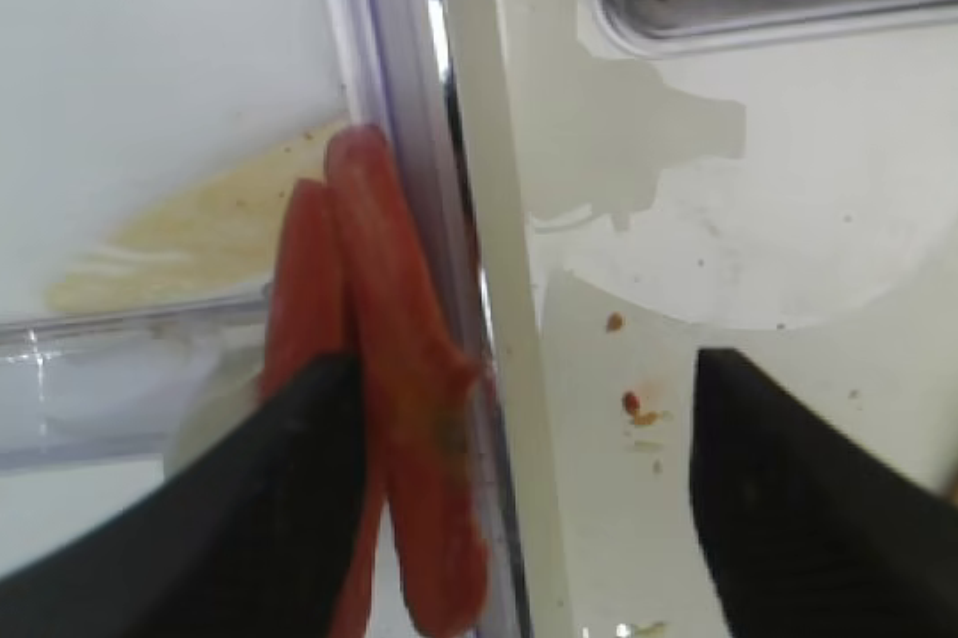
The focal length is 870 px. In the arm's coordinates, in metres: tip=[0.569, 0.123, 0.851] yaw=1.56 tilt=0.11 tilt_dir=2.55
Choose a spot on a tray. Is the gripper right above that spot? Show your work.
Tray: pixel (752, 235)
Spot straight below the gripper: (505, 260)
Offset right in the picture ≈ 0.051 m
Offset up in the picture ≈ 0.006 m
Picture right, in the arm's axes = (cos(yaw), sin(yaw)) = (cos(1.56), sin(1.56)) = (0.011, 1.000)
Picture up, in the arm's axes = (-sin(yaw), cos(yaw)) = (-1.000, 0.011)
Move = offset right × picture right + offset up × picture up = 0.051 × (0.011, 1.000) + 0.006 × (-1.000, 0.011) = (-0.005, 0.051) m
Target = tip + move = (0.569, 0.123) + (-0.005, 0.051) = (0.564, 0.174) m
Distance to move = √((-0.005)² + 0.051²) = 0.051 m
Lined up (within 0.02 m)? 0.051 ≥ 0.02, so no
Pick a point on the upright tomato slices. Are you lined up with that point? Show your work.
Upright tomato slices: pixel (406, 414)
Spot straight below the gripper: (505, 260)
Offset right in the picture ≈ -0.019 m
Offset up in the picture ≈ -0.009 m
Picture right, in the arm's axes = (cos(yaw), sin(yaw)) = (cos(1.56), sin(1.56)) = (0.011, 1.000)
Picture up, in the arm's axes = (-sin(yaw), cos(yaw)) = (-1.000, 0.011)
Move = offset right × picture right + offset up × picture up = -0.019 × (0.011, 1.000) + (-0.009) × (-1.000, 0.011) = (0.009, -0.019) m
Target = tip + move = (0.569, 0.123) + (0.009, -0.019) = (0.578, 0.104) m
Distance to move = √(0.009² + (-0.019)²) = 0.021 m
Lined up (within 0.02 m)? 0.021 ≥ 0.02, so no
